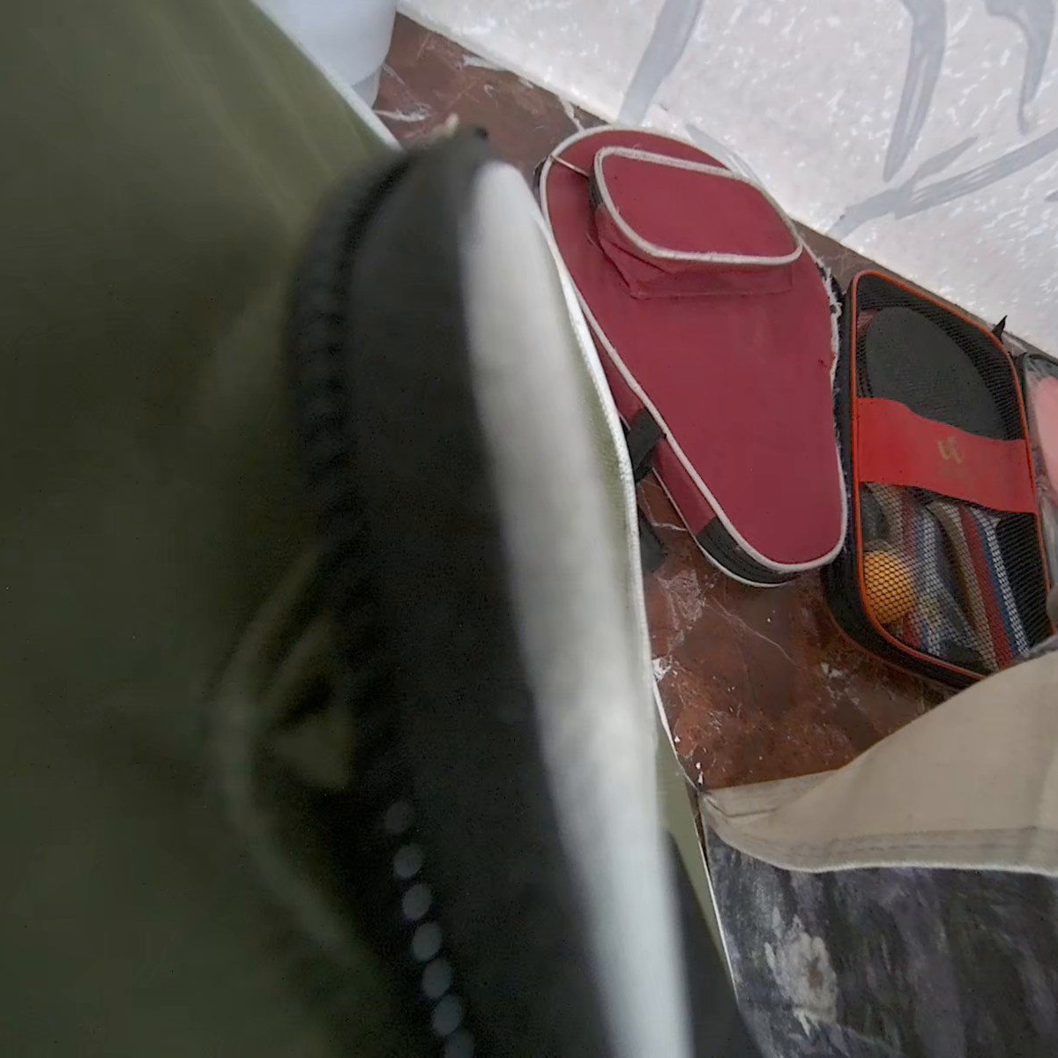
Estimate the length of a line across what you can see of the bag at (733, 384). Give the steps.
Actual size ≈ 27.7 cm
Edges: (644, 132), (799, 572)
Size in pixels = sqrt((799 - 644)^2 + (572 - 132)^2) = 467 px
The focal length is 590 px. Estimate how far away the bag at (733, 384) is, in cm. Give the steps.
Distance = focal length * actual size / size in pixels = 590 * 27.7 / 467 = 35.0 cm
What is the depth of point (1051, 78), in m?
0.41
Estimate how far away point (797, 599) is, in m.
0.35
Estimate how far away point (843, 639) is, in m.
0.35
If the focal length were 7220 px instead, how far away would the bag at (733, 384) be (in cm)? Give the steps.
Distance = focal length * actual size / size in pixels = 7220 * 27.7 / 467 = 428.3 cm
